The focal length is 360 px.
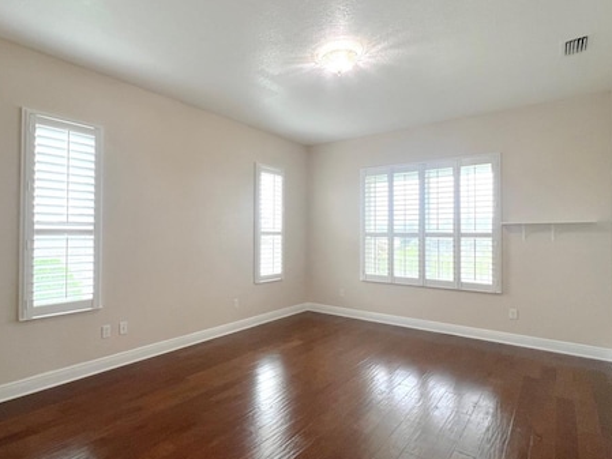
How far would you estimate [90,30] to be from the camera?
2.58 metres

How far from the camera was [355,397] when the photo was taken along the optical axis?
117 inches

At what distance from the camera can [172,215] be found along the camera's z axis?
3993 mm

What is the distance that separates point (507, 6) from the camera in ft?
8.46

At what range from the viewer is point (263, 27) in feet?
8.76

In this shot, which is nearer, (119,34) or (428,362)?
(119,34)

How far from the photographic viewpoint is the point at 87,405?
8.56 feet

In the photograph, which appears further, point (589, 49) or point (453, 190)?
point (453, 190)

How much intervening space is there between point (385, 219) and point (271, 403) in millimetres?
3469

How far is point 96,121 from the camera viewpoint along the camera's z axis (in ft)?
10.7

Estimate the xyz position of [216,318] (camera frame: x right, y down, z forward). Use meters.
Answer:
(-1.17, 1.15, 4.55)

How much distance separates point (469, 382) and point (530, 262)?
1.92m

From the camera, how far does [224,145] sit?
15.5 ft

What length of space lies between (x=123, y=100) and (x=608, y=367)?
218 inches

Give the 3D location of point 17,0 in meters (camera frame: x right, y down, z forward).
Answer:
(-1.90, -1.51, 2.21)

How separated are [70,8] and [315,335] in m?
4.14

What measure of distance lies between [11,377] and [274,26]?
3.41 m

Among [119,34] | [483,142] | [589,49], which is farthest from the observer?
[483,142]

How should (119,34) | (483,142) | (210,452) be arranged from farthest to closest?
(483,142)
(119,34)
(210,452)

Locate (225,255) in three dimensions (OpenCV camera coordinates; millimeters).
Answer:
(-1083, 345, 4706)

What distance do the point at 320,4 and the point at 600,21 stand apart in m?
2.02

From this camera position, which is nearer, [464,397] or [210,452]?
[210,452]

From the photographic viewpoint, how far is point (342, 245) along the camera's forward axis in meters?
5.96
